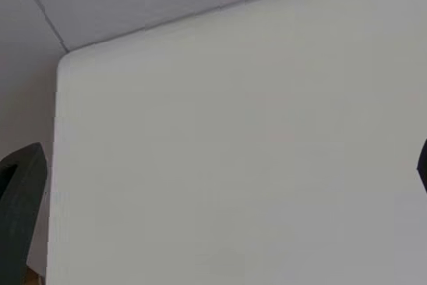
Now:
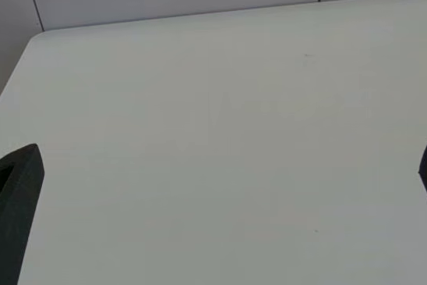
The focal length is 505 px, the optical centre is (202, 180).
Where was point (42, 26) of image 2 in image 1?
[65, 47]
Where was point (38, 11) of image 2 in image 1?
[57, 33]
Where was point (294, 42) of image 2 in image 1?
[291, 43]
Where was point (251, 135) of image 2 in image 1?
[267, 159]
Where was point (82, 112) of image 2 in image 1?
[126, 148]
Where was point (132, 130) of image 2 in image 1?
[171, 164]
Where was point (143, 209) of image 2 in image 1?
[196, 243]
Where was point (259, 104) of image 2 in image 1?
[269, 123]
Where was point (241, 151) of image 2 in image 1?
[262, 177]
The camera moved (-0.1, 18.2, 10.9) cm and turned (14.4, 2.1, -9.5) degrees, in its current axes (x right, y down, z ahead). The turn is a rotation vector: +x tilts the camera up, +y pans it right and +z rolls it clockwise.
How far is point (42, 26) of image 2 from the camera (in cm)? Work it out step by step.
Same point in image 1: (65, 47)
Lens distortion: small
With the camera's turn undone = (65, 47) rotated by (-14.4, -2.1, 9.5) degrees = (64, 154)
Disparity in y = 154 - 26 = 128 px
Pixels from centre = 154 - 180 = -26 px
Depth = (focal length · move down - pixels from centre · move ahead) / disparity = (505 · 18.2 - (-26) · 10.9) / 128 = (9191 - (-283.4)) / 128 = 9474.4 / 128 = 74.0 cm
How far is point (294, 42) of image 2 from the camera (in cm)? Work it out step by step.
Same point in image 1: (291, 43)
Lens distortion: small
With the camera's turn undone = (291, 43) rotated by (-14.4, -2.1, 9.5) degrees = (280, 187)
Disparity in y = 187 - 42 = 145 px
Pixels from centre = 187 - 180 = 7 px
Depth = (focal length · move down - pixels from centre · move ahead) / disparity = (505 · 18.2 - 7 · 10.9) / 145 = (9191 - 76.3) / 145 = 9114.7 / 145 = 62.9 cm
